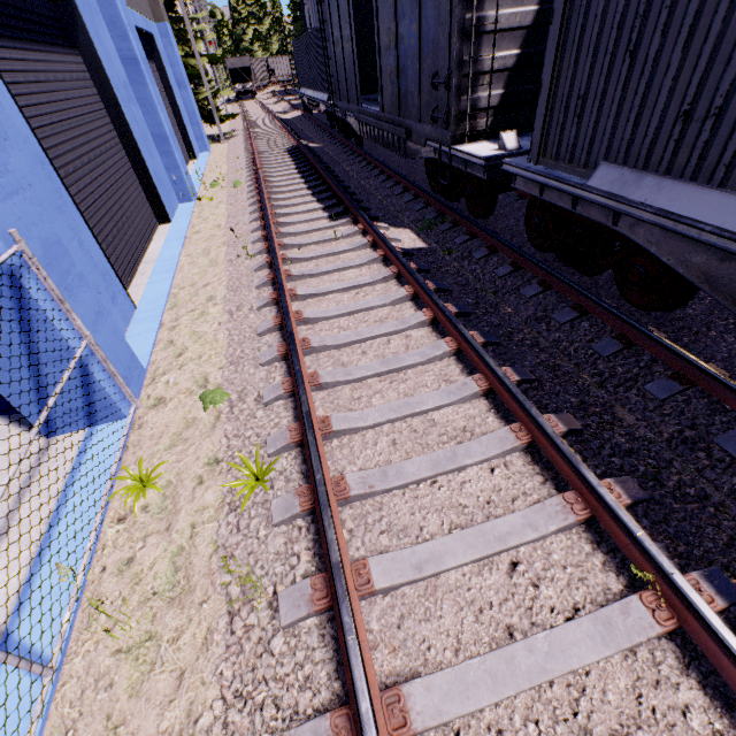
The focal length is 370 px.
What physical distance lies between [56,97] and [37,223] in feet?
16.0

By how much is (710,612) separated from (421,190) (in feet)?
31.4

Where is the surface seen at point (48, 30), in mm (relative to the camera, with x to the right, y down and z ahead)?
(-5925, -6266, 6832)

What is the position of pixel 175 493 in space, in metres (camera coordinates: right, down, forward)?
(-1.91, 1.25, 3.66)

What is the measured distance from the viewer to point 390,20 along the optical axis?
8.18 meters

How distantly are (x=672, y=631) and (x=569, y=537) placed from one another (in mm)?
740

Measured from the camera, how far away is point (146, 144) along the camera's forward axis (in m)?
9.99

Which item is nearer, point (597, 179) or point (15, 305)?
point (15, 305)

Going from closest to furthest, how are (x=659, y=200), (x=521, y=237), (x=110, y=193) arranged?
(x=659, y=200) < (x=521, y=237) < (x=110, y=193)

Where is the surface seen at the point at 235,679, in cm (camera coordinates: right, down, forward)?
(-90, 210, 248)

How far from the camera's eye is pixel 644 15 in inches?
142

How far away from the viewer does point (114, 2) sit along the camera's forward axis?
8.99m

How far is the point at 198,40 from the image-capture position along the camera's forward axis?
20.3m

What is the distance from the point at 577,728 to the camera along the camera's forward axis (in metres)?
2.10

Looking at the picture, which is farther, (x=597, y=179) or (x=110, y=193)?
(x=110, y=193)

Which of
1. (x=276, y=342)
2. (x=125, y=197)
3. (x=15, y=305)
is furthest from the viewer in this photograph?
(x=125, y=197)

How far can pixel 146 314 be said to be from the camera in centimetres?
646

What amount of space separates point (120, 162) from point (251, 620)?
10.2 metres

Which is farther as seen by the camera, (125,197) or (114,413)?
(125,197)

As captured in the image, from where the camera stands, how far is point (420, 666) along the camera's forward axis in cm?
237

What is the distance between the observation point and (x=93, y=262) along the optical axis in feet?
18.3

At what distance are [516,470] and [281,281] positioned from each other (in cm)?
456

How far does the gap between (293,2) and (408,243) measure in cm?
5863
